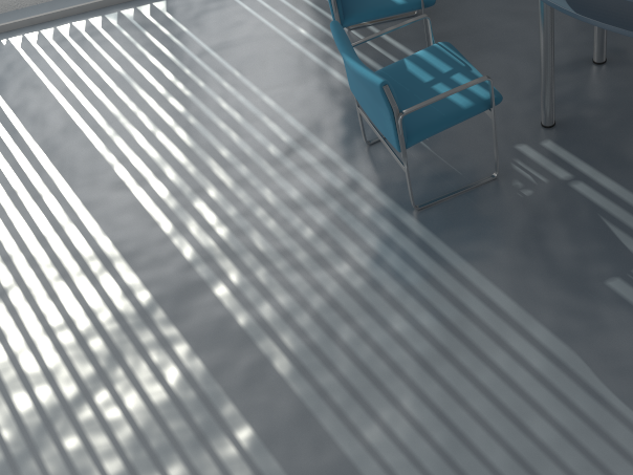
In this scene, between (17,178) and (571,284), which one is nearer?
(571,284)

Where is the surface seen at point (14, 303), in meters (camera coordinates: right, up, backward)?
(-1.31, -0.29, -4.01)

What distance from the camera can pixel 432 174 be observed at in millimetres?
4058

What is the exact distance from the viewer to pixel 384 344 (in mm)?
3495

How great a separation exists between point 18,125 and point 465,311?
8.86 feet

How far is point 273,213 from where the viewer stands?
4.08 metres

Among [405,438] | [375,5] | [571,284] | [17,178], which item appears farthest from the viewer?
[17,178]

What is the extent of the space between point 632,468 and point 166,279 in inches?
77.6

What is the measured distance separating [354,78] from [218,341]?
118 centimetres

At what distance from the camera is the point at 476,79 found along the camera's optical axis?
3581 mm

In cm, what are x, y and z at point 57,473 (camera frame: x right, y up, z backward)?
(-95, -86, -338)

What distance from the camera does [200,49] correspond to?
5.05 m

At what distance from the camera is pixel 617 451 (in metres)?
3.04

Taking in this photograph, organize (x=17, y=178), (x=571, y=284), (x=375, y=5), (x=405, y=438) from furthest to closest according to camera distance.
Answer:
1. (x=17, y=178)
2. (x=375, y=5)
3. (x=571, y=284)
4. (x=405, y=438)

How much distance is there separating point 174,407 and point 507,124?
1.93 m

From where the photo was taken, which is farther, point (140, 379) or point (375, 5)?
point (375, 5)

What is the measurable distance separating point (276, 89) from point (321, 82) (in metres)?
0.23

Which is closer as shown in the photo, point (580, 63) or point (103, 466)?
point (103, 466)

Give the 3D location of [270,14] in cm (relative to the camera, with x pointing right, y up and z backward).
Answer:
(-25, 124, -515)

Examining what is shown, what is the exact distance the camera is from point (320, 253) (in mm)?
3868

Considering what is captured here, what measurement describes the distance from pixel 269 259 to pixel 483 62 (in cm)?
151

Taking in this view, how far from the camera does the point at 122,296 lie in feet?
12.9

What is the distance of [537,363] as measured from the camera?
3.32m
